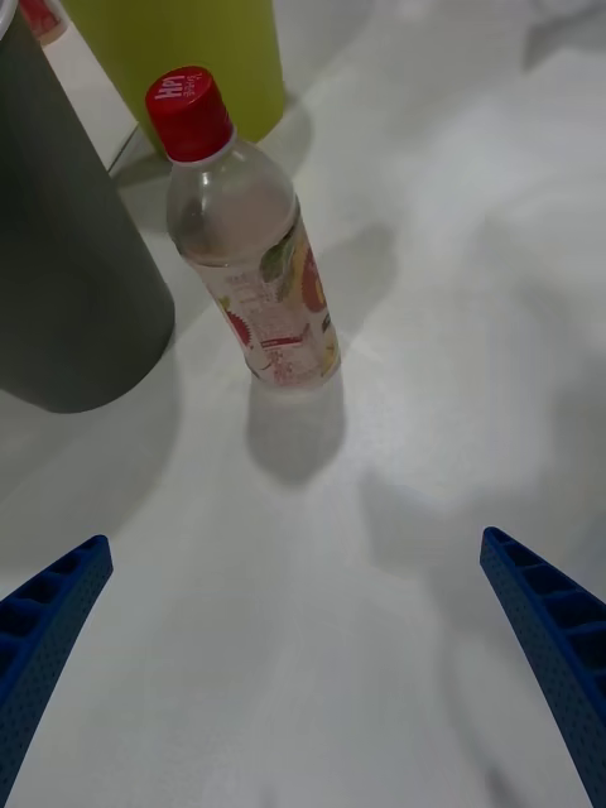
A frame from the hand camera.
the bottle at (240, 222) how wide
~6 cm
